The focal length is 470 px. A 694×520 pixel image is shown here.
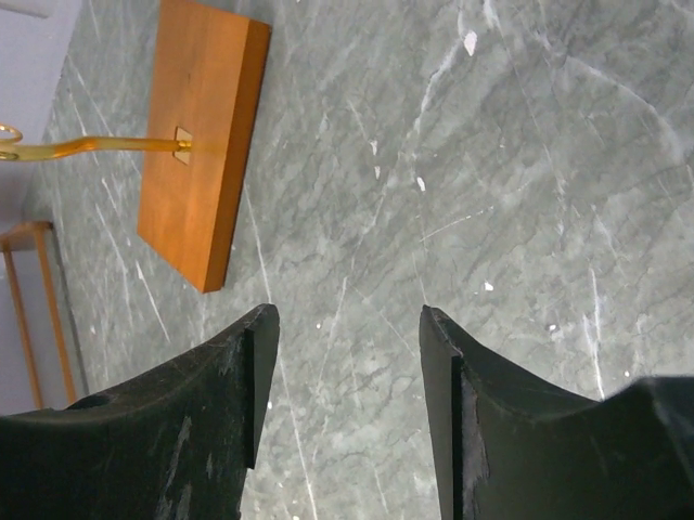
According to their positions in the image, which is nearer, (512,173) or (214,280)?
(512,173)

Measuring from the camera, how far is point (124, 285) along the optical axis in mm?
540

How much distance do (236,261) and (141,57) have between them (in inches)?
8.90

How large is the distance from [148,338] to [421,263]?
369 mm

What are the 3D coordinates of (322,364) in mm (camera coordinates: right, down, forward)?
(-17, 74, 333)

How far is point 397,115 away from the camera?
0.26 meters

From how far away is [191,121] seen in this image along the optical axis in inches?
14.48

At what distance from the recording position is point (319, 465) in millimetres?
350

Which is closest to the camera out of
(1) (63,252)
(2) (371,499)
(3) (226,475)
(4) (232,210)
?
(3) (226,475)

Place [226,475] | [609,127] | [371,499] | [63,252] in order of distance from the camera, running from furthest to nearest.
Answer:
1. [63,252]
2. [371,499]
3. [609,127]
4. [226,475]

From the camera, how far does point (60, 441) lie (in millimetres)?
51

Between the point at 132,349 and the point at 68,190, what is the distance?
0.23m

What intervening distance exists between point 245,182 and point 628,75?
26.4cm

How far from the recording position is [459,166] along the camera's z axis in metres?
0.24

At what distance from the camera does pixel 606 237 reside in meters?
0.20

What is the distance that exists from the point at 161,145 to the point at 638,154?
12.82 inches

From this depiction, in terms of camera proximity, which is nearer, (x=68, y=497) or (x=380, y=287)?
(x=68, y=497)

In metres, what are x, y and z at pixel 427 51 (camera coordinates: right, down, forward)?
(0.043, -0.110, 0.245)

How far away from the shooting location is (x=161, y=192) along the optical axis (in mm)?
413

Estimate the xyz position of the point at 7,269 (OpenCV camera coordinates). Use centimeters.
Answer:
(-56.3, 1.5, 79.8)

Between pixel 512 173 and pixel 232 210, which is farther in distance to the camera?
pixel 232 210

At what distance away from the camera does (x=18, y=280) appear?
0.78 m

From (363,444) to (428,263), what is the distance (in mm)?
138
